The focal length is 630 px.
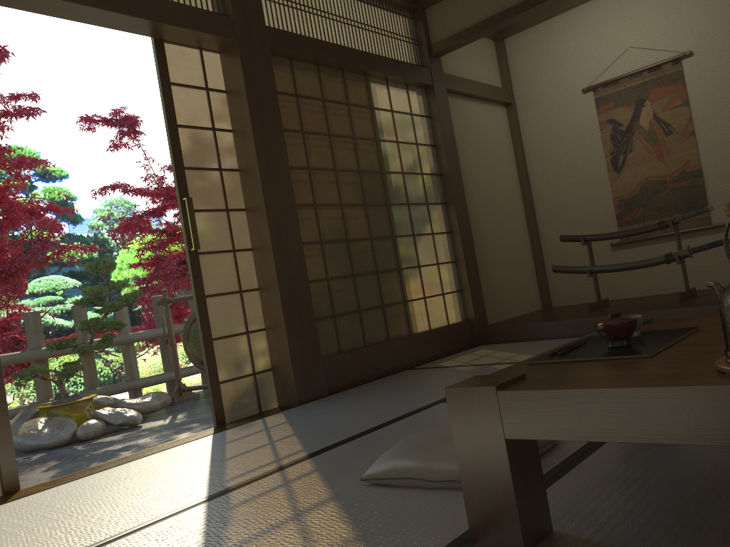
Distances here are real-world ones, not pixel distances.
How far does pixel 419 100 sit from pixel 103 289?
3004 mm

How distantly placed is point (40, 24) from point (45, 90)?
995 millimetres

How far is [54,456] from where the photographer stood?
4.06 metres

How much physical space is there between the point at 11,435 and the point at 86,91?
8082mm

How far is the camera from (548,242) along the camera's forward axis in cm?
630

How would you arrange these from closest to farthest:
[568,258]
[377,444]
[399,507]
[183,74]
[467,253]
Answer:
[399,507], [377,444], [183,74], [467,253], [568,258]

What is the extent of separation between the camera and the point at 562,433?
3.97ft

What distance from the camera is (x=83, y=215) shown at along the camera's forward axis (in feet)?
30.6

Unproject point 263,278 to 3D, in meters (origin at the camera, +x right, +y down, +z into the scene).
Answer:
(-0.62, 0.03, 3.85)

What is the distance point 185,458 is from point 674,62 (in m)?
5.03

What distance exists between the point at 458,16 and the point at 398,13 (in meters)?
0.49

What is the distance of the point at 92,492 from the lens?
8.05ft

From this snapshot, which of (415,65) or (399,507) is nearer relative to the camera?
(399,507)

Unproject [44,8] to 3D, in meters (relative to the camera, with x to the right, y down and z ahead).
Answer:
(-1.56, -1.30, 3.08)

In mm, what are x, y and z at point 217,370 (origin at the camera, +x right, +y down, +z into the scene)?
(-840, 551, 3607)

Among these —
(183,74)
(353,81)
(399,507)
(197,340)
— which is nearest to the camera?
(399,507)

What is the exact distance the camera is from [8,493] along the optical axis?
2731 mm

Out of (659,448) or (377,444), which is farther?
(377,444)

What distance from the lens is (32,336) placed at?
5338 millimetres

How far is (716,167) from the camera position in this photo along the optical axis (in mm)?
5264

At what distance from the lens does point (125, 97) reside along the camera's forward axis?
32.4ft

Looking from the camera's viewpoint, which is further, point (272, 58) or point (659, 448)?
point (272, 58)

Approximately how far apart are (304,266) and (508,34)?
12.5ft
